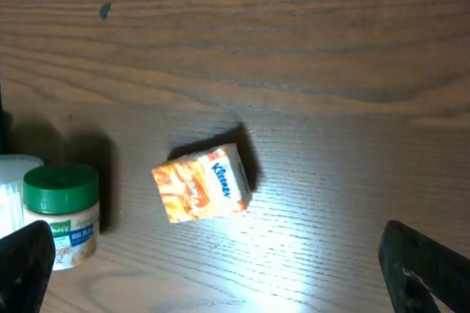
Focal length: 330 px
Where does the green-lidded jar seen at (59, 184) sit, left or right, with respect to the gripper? left
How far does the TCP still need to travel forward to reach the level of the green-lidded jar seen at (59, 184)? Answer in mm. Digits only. 166
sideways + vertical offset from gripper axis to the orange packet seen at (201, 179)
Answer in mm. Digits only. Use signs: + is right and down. -10, 69
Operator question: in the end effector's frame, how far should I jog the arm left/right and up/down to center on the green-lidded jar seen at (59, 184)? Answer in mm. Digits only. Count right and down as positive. -136, 89
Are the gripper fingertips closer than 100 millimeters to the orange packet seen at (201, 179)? Nope.
